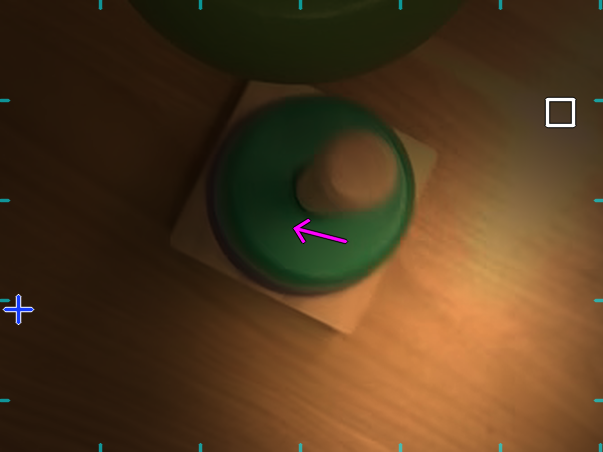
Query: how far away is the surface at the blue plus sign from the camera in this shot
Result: 11.6 in
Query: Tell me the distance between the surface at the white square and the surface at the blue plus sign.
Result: 9.9 in
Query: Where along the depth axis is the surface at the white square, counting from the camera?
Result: 12.1 in
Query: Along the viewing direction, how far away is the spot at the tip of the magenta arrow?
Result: 8.4 in
